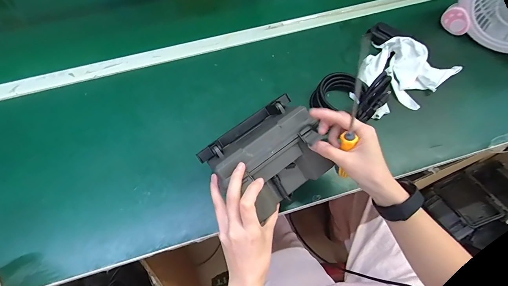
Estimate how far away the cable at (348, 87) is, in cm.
53.5
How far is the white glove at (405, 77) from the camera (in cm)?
55.1
